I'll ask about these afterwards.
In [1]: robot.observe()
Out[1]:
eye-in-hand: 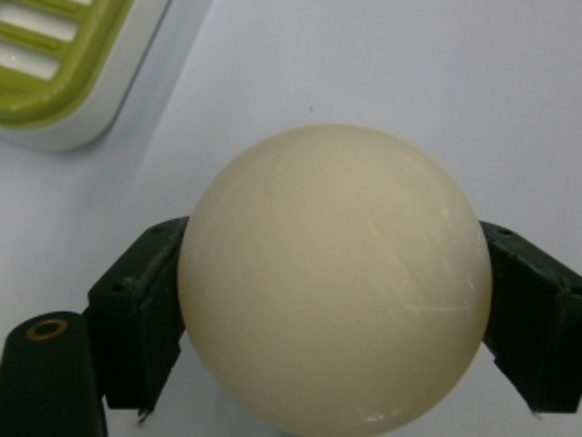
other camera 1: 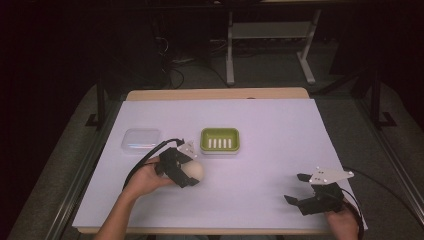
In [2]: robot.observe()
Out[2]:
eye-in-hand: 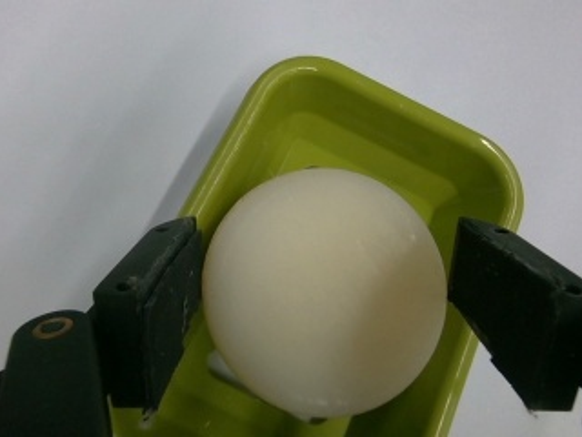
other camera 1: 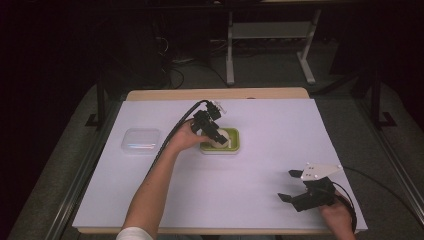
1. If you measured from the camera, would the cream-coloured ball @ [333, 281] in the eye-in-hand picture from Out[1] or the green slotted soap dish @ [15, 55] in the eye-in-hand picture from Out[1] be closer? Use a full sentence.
In the depth comparison of the cream-coloured ball @ [333, 281] in the eye-in-hand picture from Out[1] and the green slotted soap dish @ [15, 55] in the eye-in-hand picture from Out[1], the closer one is the cream-coloured ball.
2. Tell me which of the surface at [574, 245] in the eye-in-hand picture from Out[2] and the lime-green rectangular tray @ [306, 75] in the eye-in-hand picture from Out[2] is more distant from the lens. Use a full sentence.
Comparing the lime-green rectangular tray @ [306, 75] in the eye-in-hand picture from Out[2] and the surface at [574, 245] in the eye-in-hand picture from Out[2], the more distant object is the surface at [574, 245] in the eye-in-hand picture from Out[2].
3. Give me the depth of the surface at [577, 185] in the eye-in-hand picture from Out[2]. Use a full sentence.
The surface at [577, 185] in the eye-in-hand picture from Out[2] appears at a camera distance of 17.2 cm.
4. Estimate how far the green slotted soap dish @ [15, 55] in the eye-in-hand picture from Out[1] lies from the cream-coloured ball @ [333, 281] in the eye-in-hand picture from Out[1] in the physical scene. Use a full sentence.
The distance of the cream-coloured ball @ [333, 281] in the eye-in-hand picture from Out[1] from the green slotted soap dish @ [15, 55] in the eye-in-hand picture from Out[1] is about 15.8 cm.
